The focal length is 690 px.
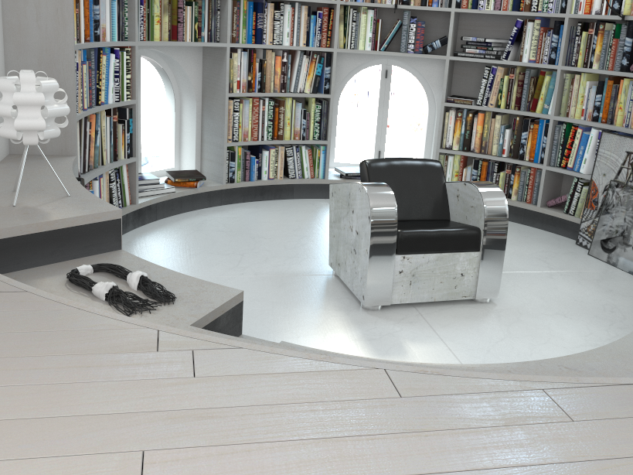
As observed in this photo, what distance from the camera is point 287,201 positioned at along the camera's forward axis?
580 centimetres

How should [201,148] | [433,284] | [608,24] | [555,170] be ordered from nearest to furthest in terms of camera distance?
[433,284] < [608,24] < [555,170] < [201,148]

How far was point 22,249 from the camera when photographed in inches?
100

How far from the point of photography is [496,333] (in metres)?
3.53

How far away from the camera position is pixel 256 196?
572 cm

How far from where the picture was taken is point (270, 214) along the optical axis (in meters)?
5.38

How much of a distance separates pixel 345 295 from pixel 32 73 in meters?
2.02

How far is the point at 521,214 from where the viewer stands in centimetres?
556

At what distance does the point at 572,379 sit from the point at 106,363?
3.61ft

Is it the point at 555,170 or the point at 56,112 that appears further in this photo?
the point at 555,170

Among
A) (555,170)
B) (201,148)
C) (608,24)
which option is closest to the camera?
(608,24)

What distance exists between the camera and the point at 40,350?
1.63 metres

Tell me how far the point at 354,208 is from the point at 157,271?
4.69 feet

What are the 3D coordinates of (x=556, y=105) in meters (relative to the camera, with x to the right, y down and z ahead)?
(1.84, -1.01, 5.19)

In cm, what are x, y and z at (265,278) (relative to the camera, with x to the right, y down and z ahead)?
(-30, 24, 408)

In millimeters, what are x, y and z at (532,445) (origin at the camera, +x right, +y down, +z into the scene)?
(430, 414, 1385)

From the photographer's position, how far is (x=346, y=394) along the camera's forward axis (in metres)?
1.53

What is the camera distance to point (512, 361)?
3.25m

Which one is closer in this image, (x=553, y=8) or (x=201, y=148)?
(x=553, y=8)

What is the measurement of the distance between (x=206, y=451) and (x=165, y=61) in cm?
456

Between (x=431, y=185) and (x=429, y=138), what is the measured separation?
7.31 ft

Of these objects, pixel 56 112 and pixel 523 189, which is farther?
pixel 523 189

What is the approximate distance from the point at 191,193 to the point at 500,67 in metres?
2.65
